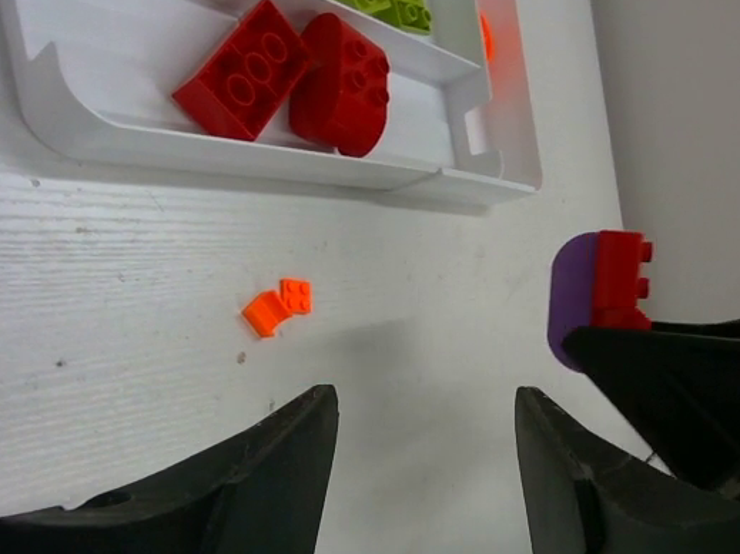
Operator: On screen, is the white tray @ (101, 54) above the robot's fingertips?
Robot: Yes.
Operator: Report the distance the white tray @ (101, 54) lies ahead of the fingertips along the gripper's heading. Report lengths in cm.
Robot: That'd be 13.4 cm.
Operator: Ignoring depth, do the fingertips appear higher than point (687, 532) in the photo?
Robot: Yes.
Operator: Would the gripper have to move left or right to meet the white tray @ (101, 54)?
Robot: Hmm, left.
